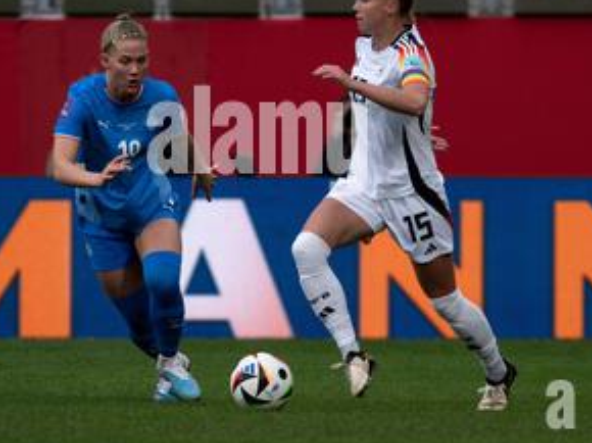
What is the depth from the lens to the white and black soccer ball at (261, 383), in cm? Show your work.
Opposite edges: (229, 380), (293, 380)
True size across the view ≈ 28.2 cm
Size in the image = 293 - 229 = 64 px
Focal length ≈ 2330 px
Depth = focal length × true size / size in the image = 2330 × 28.2 / 64 = 1026.7 cm
